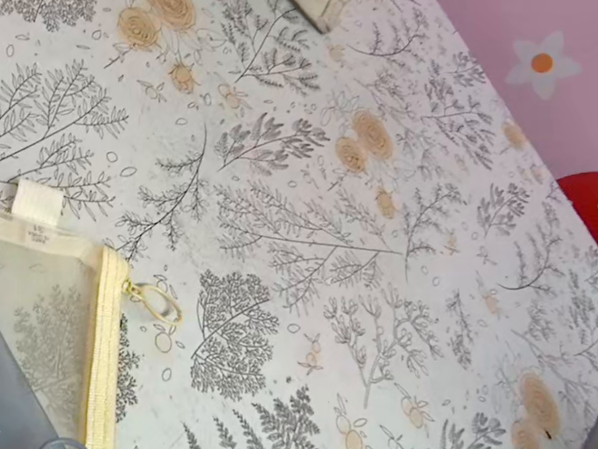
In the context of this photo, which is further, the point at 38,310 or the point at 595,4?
the point at 595,4

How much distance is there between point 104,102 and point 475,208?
322 millimetres

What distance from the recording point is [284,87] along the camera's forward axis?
421mm

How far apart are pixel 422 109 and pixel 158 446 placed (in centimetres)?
36.2

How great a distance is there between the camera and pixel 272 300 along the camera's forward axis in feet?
1.106

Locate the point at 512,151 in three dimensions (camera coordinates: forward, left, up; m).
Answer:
(0.617, -0.173, 0.063)

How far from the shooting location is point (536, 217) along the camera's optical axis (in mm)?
595

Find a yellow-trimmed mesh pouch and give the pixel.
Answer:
[55,320]

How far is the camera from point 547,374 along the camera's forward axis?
501 millimetres

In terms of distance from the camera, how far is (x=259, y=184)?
0.366m

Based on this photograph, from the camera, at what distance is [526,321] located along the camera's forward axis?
51.0 centimetres

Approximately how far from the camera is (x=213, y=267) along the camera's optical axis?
31.6 centimetres

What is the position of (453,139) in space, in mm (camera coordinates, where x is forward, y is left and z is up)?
(551, -114, 66)

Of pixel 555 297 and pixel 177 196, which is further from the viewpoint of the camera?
pixel 555 297

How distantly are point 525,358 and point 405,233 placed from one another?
0.116 metres

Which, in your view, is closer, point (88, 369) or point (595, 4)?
point (88, 369)

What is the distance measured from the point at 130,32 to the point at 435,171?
26.5 centimetres

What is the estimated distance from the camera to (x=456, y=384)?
1.382 feet
